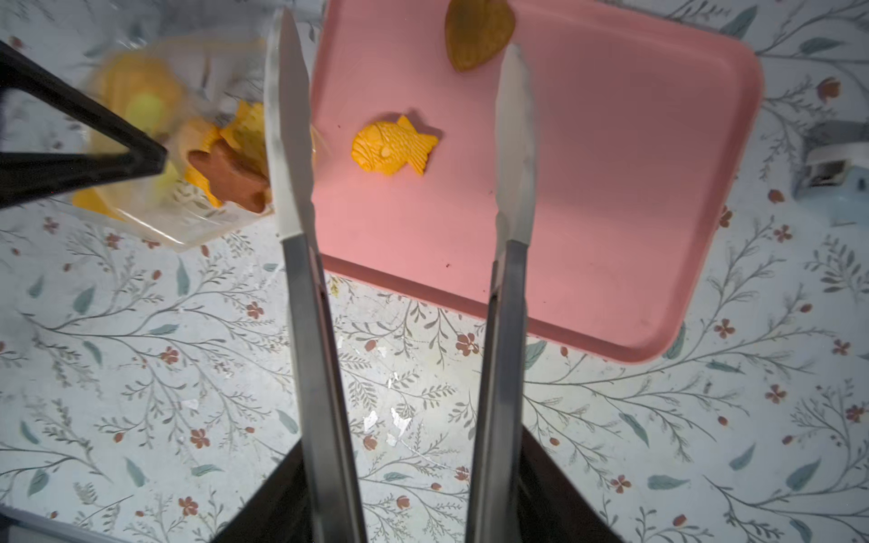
Give the vertical distance between the gripper's pointing direction and the pink tray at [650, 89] in the hand-mounted camera view. Answer in m. No need to be exact. Number only. Count down as positive.
-0.10
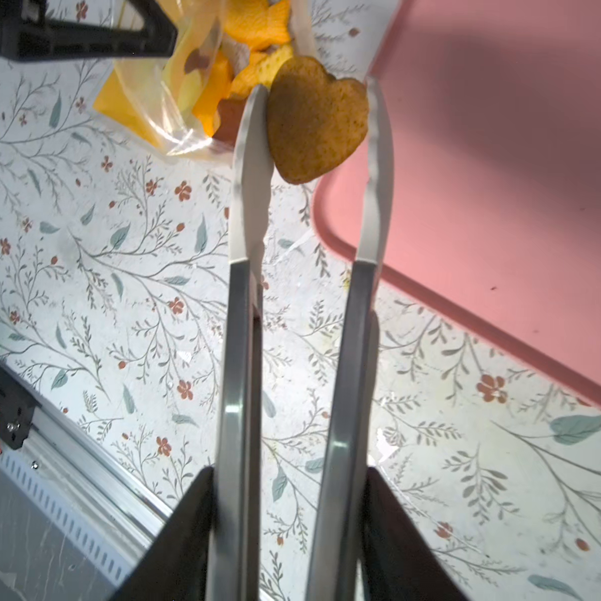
Give the vertical distance between the gripper's pointing direction and the pink tray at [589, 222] in the hand-mounted camera view. Answer in m. No need to be exact. Number only. Count down as positive.
-0.04
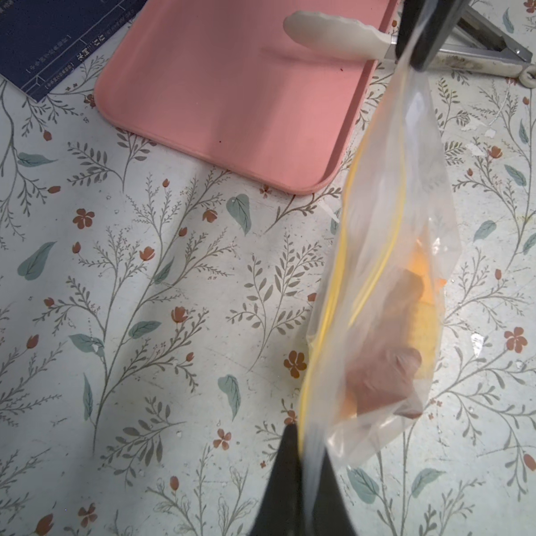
Give the vertical distance between the gripper's pointing direction and the book in the hand-mounted camera view. Answer in m. No need to be exact. Number only. Use signs: + is down.
-0.14
